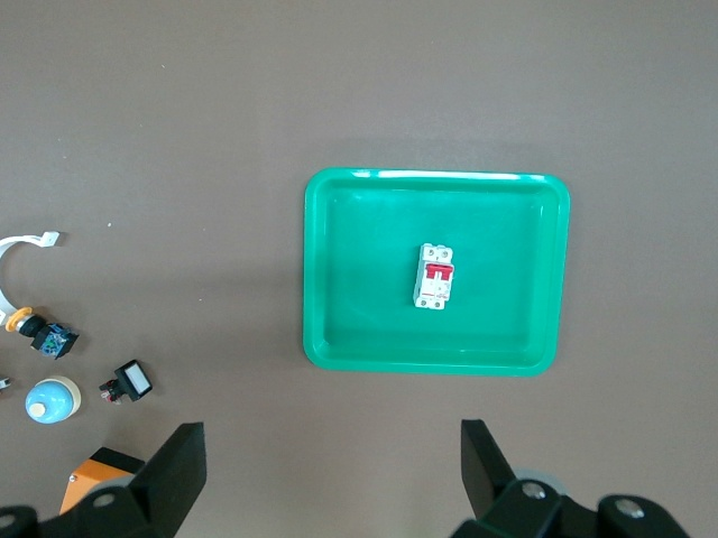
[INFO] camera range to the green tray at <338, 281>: 58.9 centimeters.
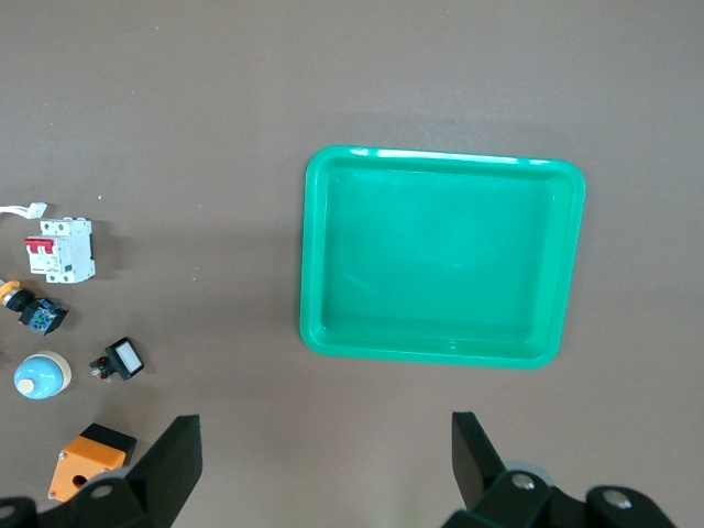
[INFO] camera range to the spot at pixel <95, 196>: 54.8 centimeters.
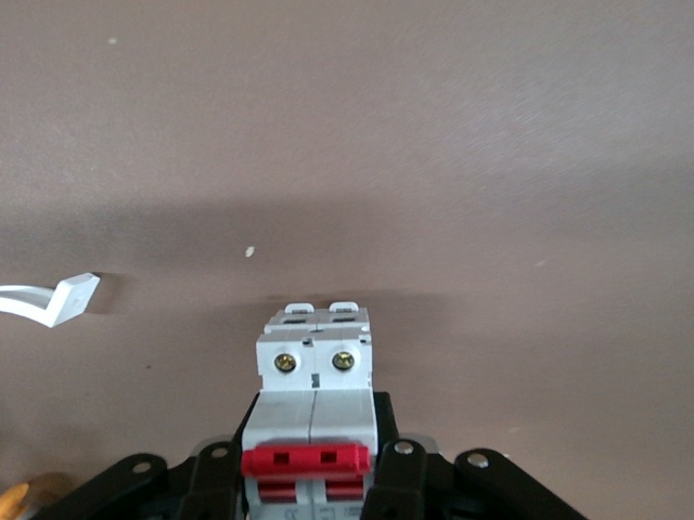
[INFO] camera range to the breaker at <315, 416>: 11.8 centimeters.
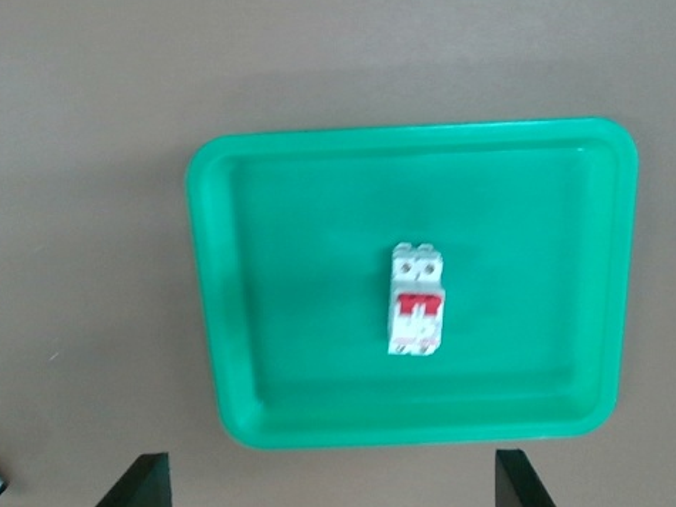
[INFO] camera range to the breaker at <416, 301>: 38.9 centimeters.
